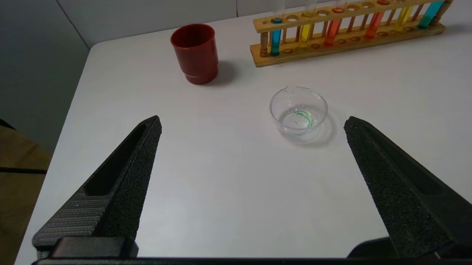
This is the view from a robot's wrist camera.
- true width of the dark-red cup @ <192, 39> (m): 0.073
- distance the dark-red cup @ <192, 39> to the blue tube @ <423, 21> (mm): 488
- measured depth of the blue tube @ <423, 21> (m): 0.500
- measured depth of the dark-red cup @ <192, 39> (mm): 473
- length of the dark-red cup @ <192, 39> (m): 0.115
